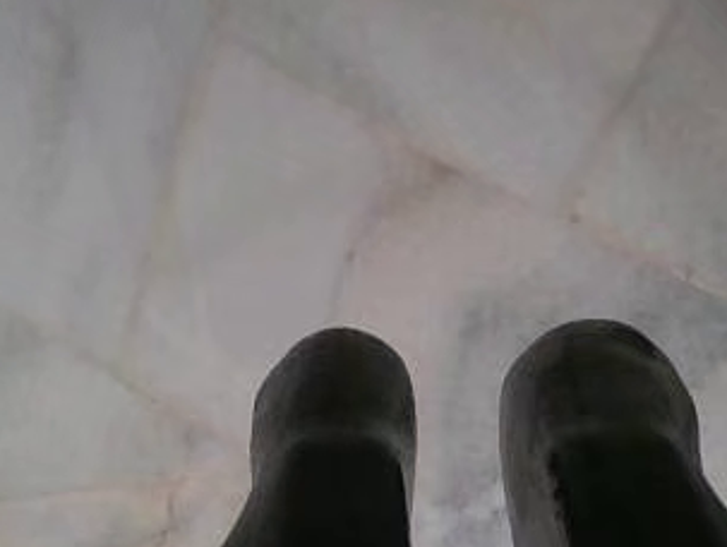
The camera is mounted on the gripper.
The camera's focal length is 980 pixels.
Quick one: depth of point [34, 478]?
74.2 cm

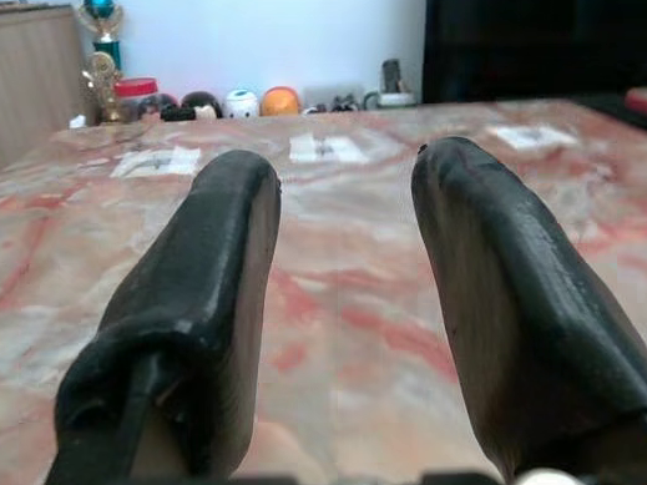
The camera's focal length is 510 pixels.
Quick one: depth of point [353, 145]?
70.1 cm

